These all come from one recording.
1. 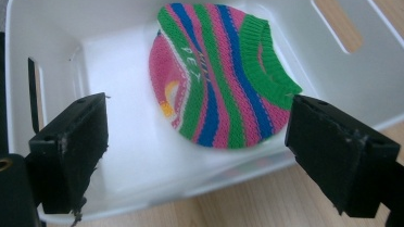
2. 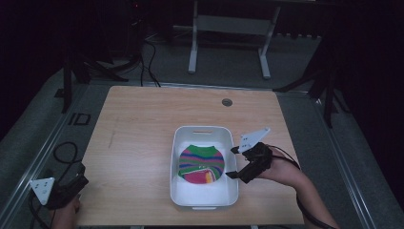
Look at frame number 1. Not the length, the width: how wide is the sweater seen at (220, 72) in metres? 0.152 metres
